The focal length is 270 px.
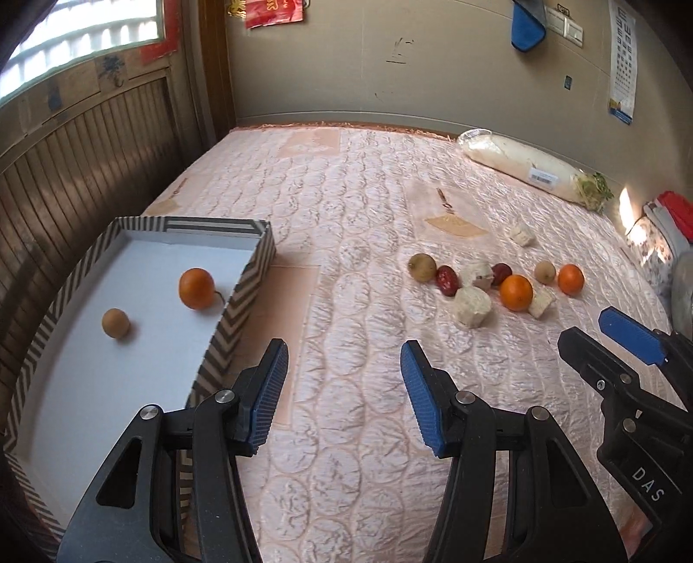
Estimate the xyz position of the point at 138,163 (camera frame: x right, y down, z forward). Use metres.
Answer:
(-0.409, -0.241, 0.378)

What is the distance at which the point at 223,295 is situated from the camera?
0.21 m

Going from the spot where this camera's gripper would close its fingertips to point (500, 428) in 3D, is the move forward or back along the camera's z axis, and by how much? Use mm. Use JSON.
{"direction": "back", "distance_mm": 68}

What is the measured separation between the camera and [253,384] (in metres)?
0.08

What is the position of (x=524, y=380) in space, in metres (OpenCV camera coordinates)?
(0.140, 0.075, 0.160)

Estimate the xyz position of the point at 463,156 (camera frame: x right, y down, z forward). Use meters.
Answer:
(0.228, -0.237, 0.425)

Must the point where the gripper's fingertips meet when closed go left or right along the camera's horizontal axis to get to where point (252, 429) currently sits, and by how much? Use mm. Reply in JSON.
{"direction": "left", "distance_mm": 26}

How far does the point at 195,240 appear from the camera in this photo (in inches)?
9.57

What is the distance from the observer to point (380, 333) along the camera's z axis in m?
0.19

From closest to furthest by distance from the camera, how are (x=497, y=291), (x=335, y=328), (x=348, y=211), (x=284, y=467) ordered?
(x=284, y=467) < (x=335, y=328) < (x=497, y=291) < (x=348, y=211)

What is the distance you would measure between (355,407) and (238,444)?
0.11m

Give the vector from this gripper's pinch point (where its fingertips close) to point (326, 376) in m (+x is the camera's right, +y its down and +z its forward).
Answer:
(-0.010, 0.027, 0.039)

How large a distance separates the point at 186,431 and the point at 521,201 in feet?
1.51

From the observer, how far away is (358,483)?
12.3 cm

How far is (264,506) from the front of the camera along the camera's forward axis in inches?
4.32

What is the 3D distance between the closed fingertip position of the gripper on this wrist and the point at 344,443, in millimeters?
62

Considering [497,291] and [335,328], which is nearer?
[335,328]

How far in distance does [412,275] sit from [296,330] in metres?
0.11

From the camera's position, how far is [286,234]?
10.26 inches

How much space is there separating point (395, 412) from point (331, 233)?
176 millimetres

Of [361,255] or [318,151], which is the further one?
[318,151]

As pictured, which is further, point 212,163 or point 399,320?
point 212,163

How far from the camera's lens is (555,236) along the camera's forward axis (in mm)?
281

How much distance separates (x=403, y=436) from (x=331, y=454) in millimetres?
46

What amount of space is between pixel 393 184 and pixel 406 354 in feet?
0.90

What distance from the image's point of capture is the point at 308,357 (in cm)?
17.7

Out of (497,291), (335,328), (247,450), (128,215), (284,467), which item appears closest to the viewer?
(247,450)
